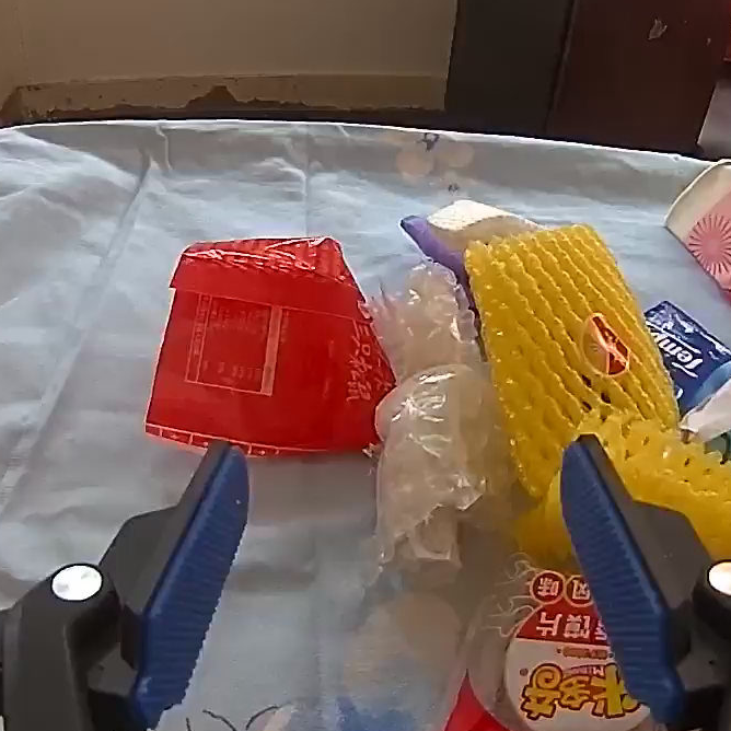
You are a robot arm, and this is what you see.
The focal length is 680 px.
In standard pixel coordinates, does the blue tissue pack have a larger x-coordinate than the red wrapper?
yes

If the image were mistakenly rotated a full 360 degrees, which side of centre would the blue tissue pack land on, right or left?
right

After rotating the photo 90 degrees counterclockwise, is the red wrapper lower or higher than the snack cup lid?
lower

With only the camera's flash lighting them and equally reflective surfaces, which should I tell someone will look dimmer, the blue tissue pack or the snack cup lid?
the blue tissue pack

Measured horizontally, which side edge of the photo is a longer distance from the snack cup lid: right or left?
left

